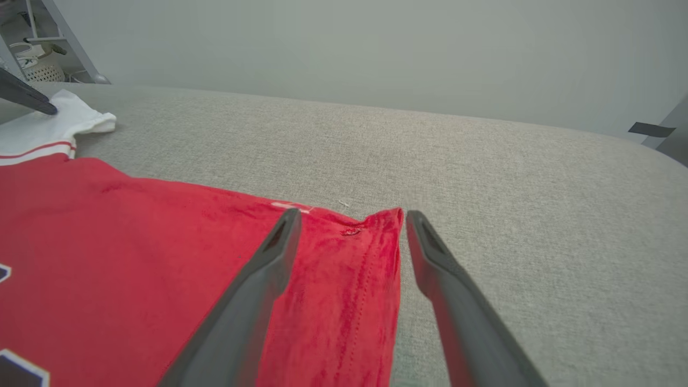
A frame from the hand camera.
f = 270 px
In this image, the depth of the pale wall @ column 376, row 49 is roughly 42.6 centimetres.
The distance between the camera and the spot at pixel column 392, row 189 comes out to 20.2 centimetres.
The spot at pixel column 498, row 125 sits 28.2 centimetres from the camera.
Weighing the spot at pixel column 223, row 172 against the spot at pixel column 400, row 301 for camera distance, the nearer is the spot at pixel column 400, row 301.
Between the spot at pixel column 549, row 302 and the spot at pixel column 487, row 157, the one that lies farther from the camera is the spot at pixel column 487, row 157.
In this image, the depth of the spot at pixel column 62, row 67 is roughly 116.9 centimetres.
